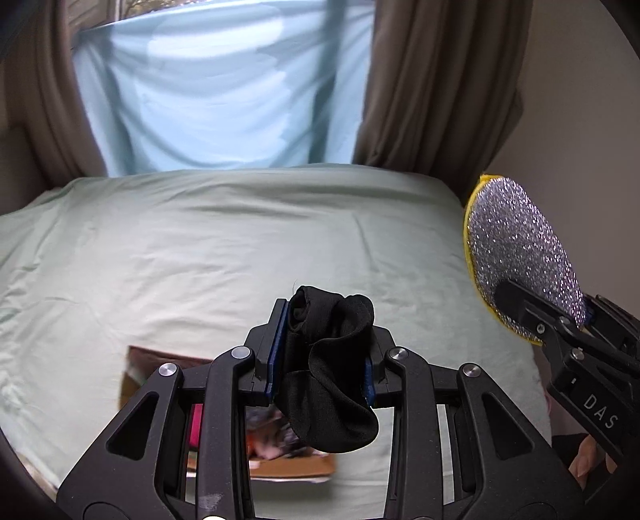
<question>Find the depth of point [269, 193].</question>
<answer>618 mm</answer>
<question>Is point [393, 197] out past 1500 mm from the camera? Yes or no?</question>
<answer>no</answer>
<question>Work out how far point [331, 281] is from the camera's viewpoint.</question>
<answer>504 mm</answer>
<question>Of point [365, 336] and point [294, 221], which one is farther from the camera?</question>
<answer>point [294, 221]</answer>
<question>Straight-line distance, point [331, 281] to point [393, 197]?</question>
<answer>346 mm</answer>
<question>camera to point [478, 137] distance pls</question>
<answer>677 mm</answer>
<question>Give me the range from the camera to point [425, 179].</question>
<answer>779 mm</answer>
